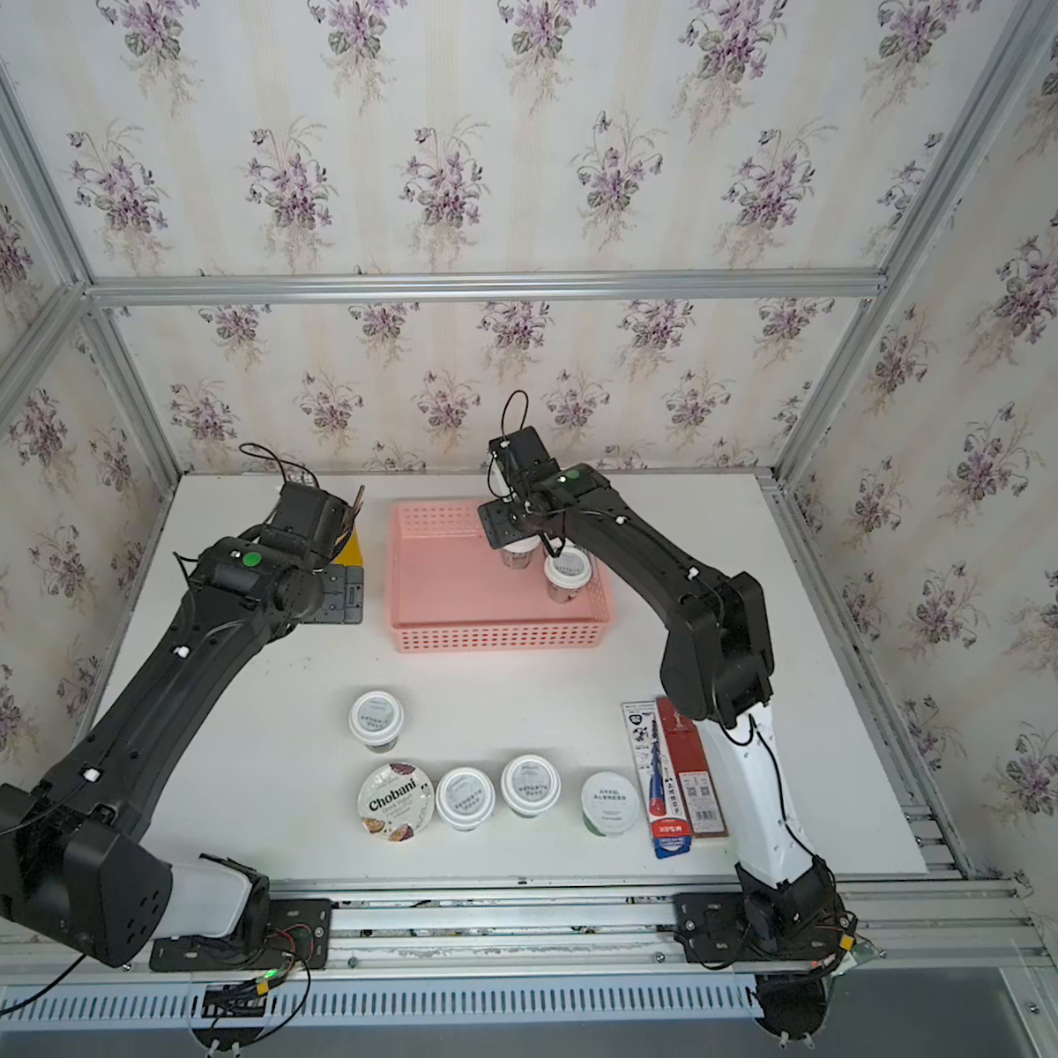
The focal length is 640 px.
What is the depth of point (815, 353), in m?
1.07
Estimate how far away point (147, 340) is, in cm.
104.2
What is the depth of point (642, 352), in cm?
109.3
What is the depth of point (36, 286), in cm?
87.8
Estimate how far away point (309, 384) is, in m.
1.12
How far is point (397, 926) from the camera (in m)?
0.76
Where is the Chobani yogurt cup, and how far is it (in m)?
(396, 800), 0.799 m
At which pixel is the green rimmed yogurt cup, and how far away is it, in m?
(610, 802), 0.788 m
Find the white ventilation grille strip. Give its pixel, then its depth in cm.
(607, 1004), 70.9 cm
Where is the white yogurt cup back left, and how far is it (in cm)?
(376, 719), 84.8 cm
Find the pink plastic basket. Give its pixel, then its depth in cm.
(443, 597), 104.6 cm
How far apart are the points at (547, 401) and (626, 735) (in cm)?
58.8
